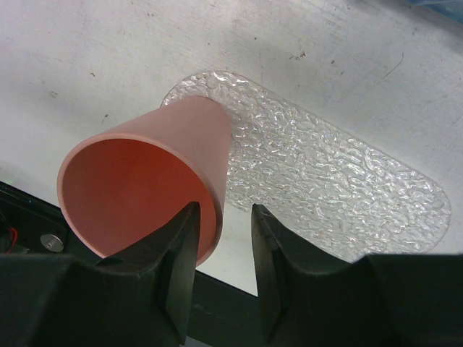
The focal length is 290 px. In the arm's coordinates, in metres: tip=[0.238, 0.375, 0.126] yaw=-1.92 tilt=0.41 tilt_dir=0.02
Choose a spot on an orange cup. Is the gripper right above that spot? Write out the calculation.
Orange cup: pixel (145, 181)
Spot straight below the gripper: (224, 208)
Error right in the image ≈ -0.063 m
Error up in the image ≈ -0.012 m (as if seen from straight overhead; perspective puts the point's pixel above the landing spot)
Image right, in the arm's axes = (cos(yaw), sin(yaw)) = (cos(-1.92), sin(-1.92)) = (-0.342, -0.940)
Image up, in the arm's axes = (-sin(yaw), cos(yaw)) = (0.940, -0.342)
Move = error right × image right + error up × image up = -0.063 × (-0.342, -0.940) + (-0.012) × (0.940, -0.342) = (0.010, 0.063) m
Goal = tip + move = (0.238, 0.375) + (0.010, 0.063) = (0.248, 0.438) m
Length of the move = √(0.010² + 0.063²) = 0.064 m
Lined up (within 0.02 m)? 0.064 ≥ 0.02, so no
